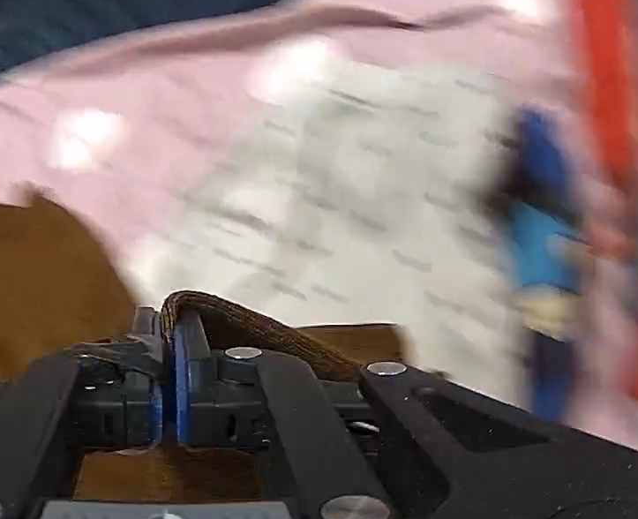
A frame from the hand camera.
The point at (404, 88) — depth, in metres?
0.332 m

Tell me how far into the scene the point at (2, 457) sits, measured from the camera. (in metres)
0.063 m

Which object has the greater depth, the point at (330, 24) or the point at (598, 251)?
the point at (330, 24)

The point at (486, 152) — depth, in metres?
0.281 m

